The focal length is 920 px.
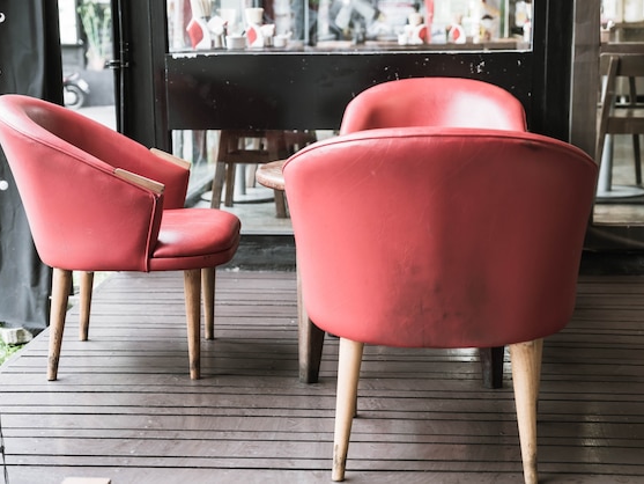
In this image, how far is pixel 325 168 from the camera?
2143mm

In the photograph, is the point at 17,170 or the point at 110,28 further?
the point at 110,28

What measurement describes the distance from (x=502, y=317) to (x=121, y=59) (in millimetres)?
2974

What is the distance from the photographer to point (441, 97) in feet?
12.1

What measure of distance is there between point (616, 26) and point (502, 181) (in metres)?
2.73

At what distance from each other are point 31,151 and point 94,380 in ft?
2.62

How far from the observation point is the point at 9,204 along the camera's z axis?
3.71 meters

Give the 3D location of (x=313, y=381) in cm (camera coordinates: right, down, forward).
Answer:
(-3, 46, 307)

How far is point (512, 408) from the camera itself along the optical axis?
2860 millimetres

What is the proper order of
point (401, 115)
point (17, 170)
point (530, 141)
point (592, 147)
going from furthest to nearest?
point (592, 147) > point (401, 115) > point (17, 170) > point (530, 141)

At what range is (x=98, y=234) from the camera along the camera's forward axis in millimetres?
2931

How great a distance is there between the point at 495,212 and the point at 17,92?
7.38ft

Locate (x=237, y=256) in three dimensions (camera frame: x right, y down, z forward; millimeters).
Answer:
(-436, 75, 4774)

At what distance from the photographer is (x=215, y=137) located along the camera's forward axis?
4685 millimetres

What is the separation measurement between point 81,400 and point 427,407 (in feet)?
3.58

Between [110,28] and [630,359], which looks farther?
[110,28]

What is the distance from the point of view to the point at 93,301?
4.03 meters

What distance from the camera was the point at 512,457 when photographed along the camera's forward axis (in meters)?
2.52

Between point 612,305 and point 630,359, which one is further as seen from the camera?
point 612,305

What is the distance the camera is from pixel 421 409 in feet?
9.35

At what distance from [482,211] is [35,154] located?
1.48 metres

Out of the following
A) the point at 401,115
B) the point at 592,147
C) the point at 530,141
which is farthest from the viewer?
the point at 592,147

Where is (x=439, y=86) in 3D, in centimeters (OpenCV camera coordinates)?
(47, -62, 371)
